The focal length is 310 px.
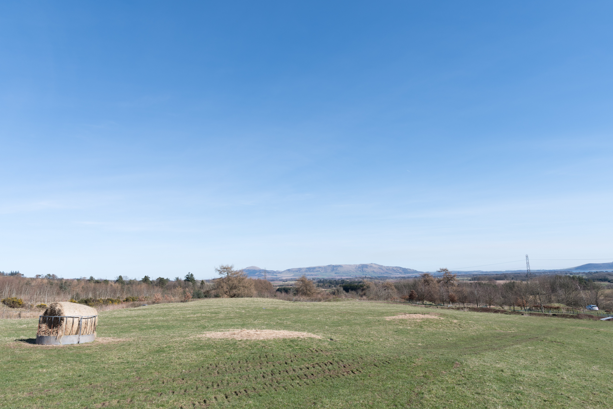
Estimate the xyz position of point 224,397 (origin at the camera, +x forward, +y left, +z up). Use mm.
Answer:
(13773, 3664, -8654)

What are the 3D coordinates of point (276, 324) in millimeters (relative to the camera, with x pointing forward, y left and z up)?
(33594, 3232, -13151)

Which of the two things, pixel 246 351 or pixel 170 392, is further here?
pixel 246 351

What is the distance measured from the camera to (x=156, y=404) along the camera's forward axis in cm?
1266

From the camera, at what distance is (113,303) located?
72.3m

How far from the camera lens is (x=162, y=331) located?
28.7 m

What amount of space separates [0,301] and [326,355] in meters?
72.7

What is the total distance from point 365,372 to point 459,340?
16.1 metres

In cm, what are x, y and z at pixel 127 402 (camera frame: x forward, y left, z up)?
(1267, 738, -817)

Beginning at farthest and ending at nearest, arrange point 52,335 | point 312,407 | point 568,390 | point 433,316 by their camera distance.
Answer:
point 433,316, point 52,335, point 568,390, point 312,407

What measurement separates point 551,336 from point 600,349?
4.57 meters

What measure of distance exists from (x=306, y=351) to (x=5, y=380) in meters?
16.0

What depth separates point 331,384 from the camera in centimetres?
1617

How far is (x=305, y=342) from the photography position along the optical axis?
24344mm

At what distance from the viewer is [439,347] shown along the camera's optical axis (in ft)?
84.1

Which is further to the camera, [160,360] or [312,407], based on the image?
[160,360]

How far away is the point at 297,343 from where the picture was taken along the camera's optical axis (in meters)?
23.8

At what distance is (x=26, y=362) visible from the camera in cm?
1683

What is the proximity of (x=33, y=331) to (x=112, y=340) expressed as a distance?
27.4 feet

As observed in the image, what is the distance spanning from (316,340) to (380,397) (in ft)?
37.0

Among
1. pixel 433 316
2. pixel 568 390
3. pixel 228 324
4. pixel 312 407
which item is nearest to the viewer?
pixel 312 407

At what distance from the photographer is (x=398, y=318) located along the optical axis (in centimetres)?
4022

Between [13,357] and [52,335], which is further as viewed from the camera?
[52,335]
